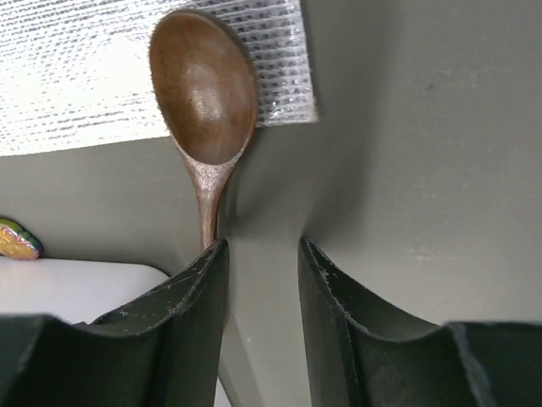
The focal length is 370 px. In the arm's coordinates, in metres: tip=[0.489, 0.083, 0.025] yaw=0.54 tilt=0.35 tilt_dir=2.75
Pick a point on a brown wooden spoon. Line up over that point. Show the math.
Brown wooden spoon: pixel (203, 84)
Going straight down, the gripper lands at: (264, 239)
Error right in the picture ~ -0.015 m
Error up in the picture ~ 0.066 m
Picture right, in the arm's axes = (cos(yaw), sin(yaw)) = (cos(0.54), sin(0.54)) = (0.858, 0.514)
Picture up, in the arm's axes = (-sin(yaw), cos(yaw)) = (-0.514, 0.858)
Move = error right * picture right + error up * picture up = -0.015 * (0.858, 0.514) + 0.066 * (-0.514, 0.858) = (-0.047, 0.049) m
Target = tip + move = (0.489, 0.083) + (-0.047, 0.049) = (0.442, 0.132) m
Length of the move = sqrt((-0.047)**2 + 0.049**2) = 0.068 m
Lined up before moving (within 0.02 m)? 0.068 >= 0.02, so no
